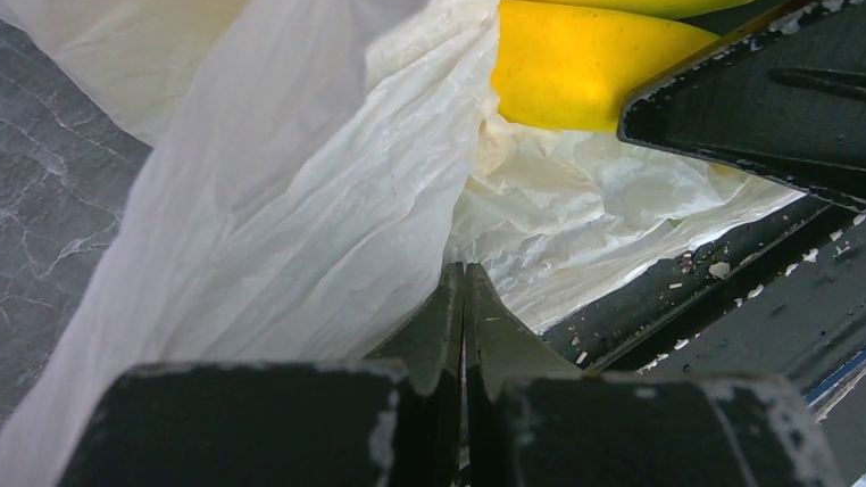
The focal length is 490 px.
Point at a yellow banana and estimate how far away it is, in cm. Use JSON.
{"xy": [579, 54], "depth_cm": 12.3}
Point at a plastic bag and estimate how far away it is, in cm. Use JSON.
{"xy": [271, 264], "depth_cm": 11.0}
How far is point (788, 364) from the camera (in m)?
0.214
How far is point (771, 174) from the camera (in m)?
0.113
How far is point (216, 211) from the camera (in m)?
0.106
